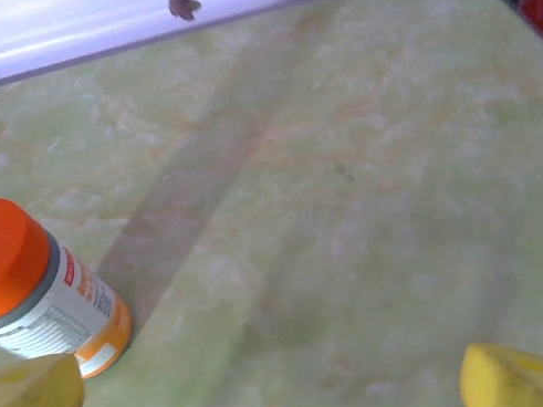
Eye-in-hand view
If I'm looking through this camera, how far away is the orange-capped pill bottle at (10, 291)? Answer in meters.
roughly 0.17 m

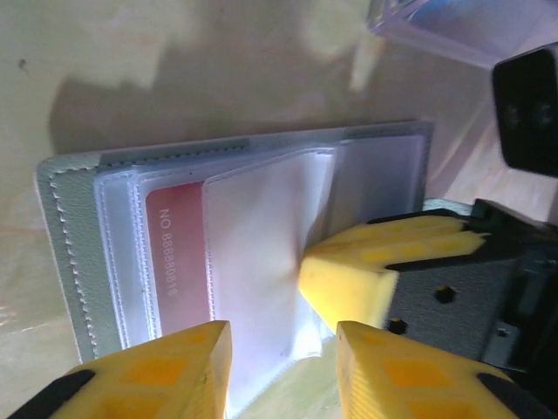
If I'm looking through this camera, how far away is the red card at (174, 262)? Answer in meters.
roughly 0.10 m

